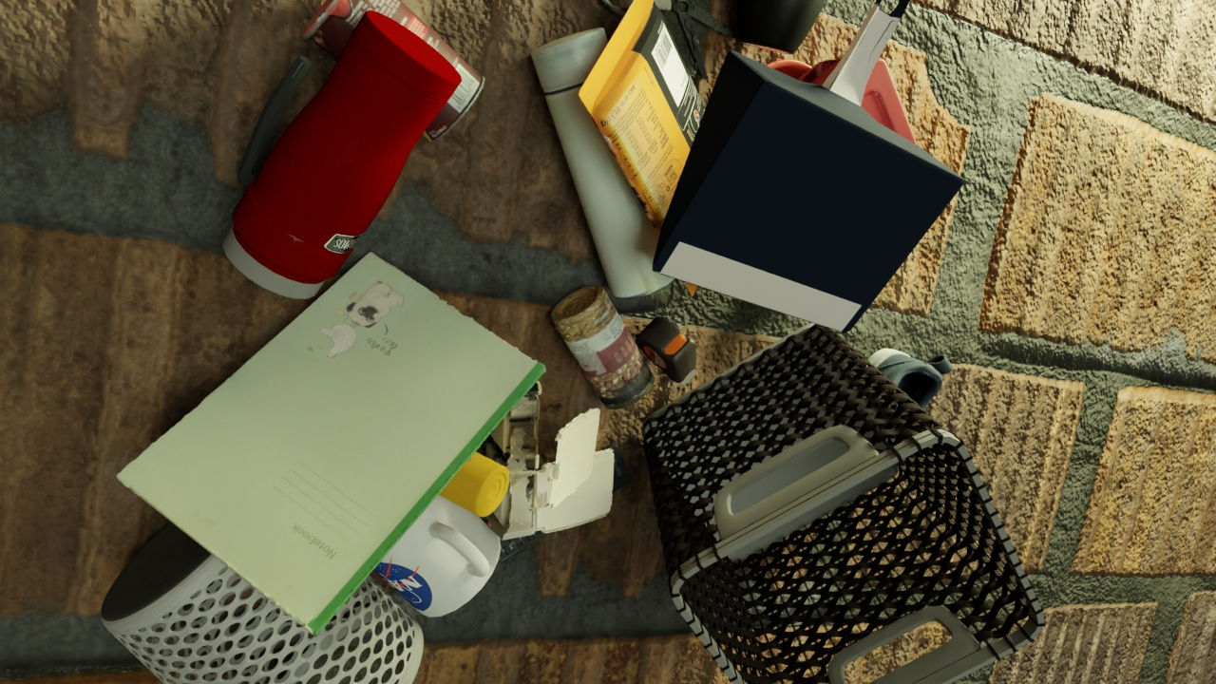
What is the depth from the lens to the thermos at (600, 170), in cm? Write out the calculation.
Edge pixels: (564, 37), (636, 303)
Physical span across the view ≈ 24.3 cm
Span in pixels = sqrt((636 - 564)^2 + (303 - 37)^2) = 276 px
Focal length ≈ 870 px
Depth = focal length * physical span / span in pixels = 870 * 24.3 / 276 = 76.6 cm
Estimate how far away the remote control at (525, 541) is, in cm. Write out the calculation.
Edge pixels: (500, 543), (627, 467)
Physical span across the view ≈ 14.2 cm
Span in pixels = sqrt((627 - 500)^2 + (543 - 467)^2) = 148 px
Depth = focal length * physical span / span in pixels = 870 * 14.2 / 148 = 83.5 cm
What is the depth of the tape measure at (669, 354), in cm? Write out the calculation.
Edge pixels: (645, 326), (695, 374)
Physical span across the view ≈ 6.7 cm
Span in pixels = sqrt((695 - 645)^2 + (374 - 326)^2) = 69 px
Depth = focal length * physical span / span in pixels = 870 * 6.7 / 69 = 84.5 cm
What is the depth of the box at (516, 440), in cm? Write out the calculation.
Edge pixels: (539, 381), (538, 533)
Physical span across the view ≈ 12.7 cm
Span in pixels = sqrt((539 - 538)^2 + (533 - 381)^2) = 152 px
Depth = focal length * physical span / span in pixels = 870 * 12.7 / 152 = 72.7 cm
